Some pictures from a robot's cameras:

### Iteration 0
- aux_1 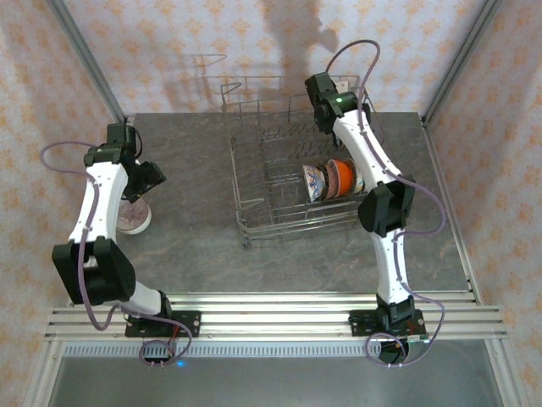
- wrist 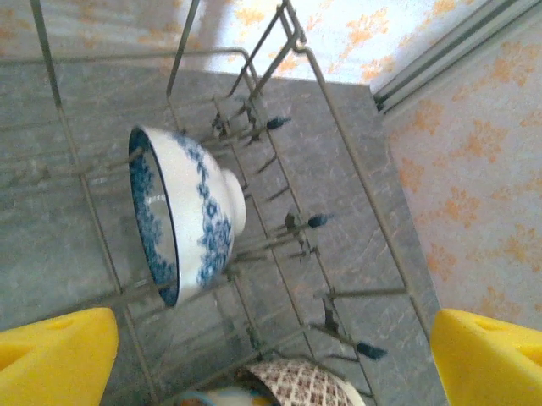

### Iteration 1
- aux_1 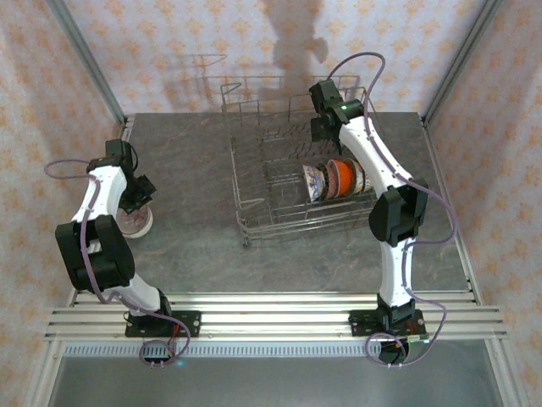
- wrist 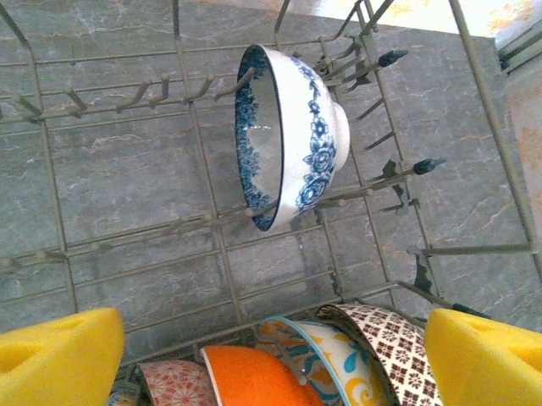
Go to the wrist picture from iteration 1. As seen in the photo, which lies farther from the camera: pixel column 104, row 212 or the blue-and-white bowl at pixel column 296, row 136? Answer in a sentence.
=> That's pixel column 104, row 212.
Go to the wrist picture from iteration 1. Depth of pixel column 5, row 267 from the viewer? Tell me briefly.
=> Looks like 0.249m.
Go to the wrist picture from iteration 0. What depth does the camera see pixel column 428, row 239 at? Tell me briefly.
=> 0.511m from the camera.
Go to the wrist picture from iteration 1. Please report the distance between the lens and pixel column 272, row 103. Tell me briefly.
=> 0.249m, roughly.
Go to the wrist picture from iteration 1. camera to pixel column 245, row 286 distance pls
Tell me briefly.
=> Looks like 0.292m.
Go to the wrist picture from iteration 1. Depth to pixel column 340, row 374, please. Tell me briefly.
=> Maybe 0.164m.
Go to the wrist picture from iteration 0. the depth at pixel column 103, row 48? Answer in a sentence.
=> It's roughly 0.314m from the lens.
